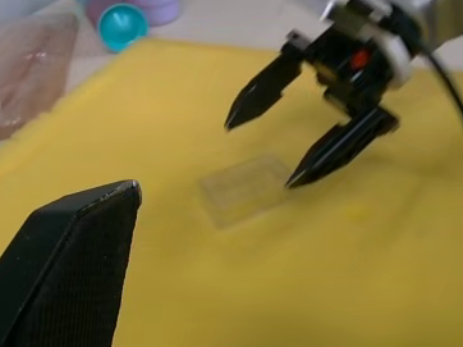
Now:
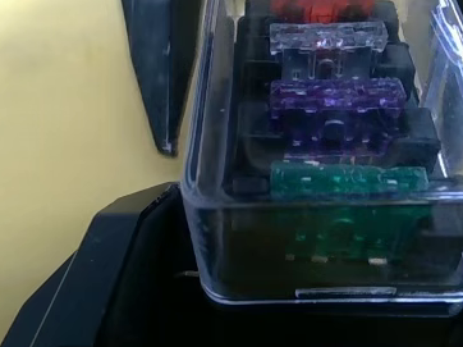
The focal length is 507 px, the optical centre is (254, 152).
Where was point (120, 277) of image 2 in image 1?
on the gripper
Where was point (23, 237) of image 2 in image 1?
out of view
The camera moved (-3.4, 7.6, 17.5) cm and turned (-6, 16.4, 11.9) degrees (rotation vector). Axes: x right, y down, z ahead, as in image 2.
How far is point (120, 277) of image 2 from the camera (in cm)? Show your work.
Same point in image 1: it moves with the camera, so can't triangulate
Depth by eye: about 6.3 cm
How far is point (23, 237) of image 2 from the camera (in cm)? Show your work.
Same point in image 1: out of view, so can't triangulate
Depth by eye: about 10.3 cm
